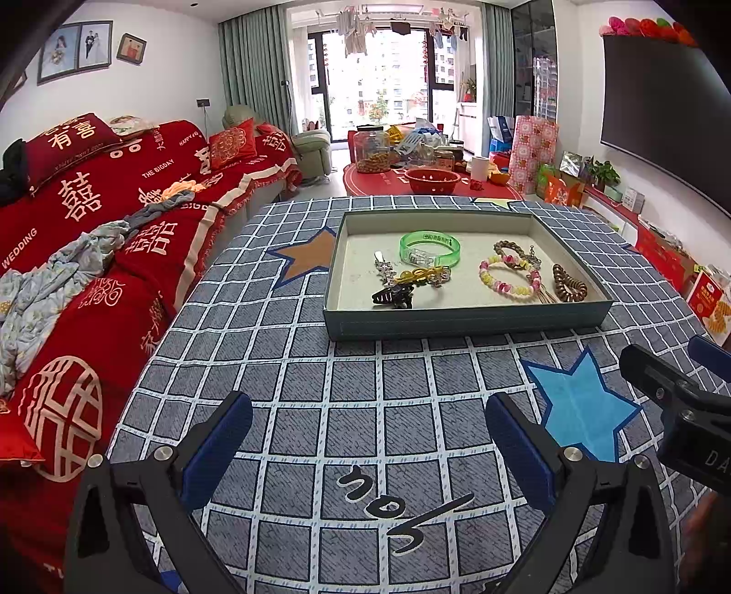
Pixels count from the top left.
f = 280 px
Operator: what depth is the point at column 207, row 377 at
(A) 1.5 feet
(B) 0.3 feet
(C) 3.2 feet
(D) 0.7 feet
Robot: D
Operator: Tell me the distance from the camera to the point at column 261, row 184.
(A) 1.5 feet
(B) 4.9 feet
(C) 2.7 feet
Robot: B
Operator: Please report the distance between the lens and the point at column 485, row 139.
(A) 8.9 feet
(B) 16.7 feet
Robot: A
